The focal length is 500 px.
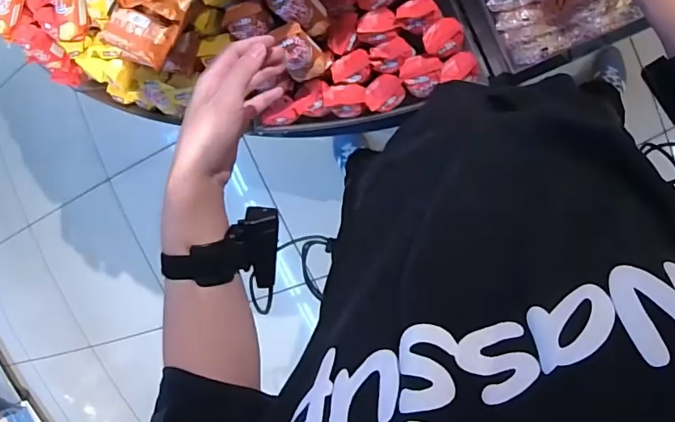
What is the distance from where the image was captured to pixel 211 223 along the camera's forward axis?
1.339ft

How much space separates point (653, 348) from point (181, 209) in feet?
1.119

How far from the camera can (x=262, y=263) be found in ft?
1.467

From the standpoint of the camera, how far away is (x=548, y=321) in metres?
0.238

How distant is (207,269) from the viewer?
1.348 ft

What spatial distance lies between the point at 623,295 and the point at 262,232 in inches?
11.65

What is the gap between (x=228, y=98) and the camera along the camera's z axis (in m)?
0.387

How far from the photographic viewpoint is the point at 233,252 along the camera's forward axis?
1.410ft

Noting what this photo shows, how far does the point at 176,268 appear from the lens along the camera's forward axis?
40.4 centimetres

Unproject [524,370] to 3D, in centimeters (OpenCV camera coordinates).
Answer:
(8.8, 8.1, 22.4)

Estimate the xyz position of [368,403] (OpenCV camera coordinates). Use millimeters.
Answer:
(14, 103, 251)

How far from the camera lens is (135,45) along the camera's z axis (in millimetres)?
537

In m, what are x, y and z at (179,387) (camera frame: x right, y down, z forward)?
(-0.142, 0.162, 0.415)

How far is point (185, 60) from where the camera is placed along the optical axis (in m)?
0.615
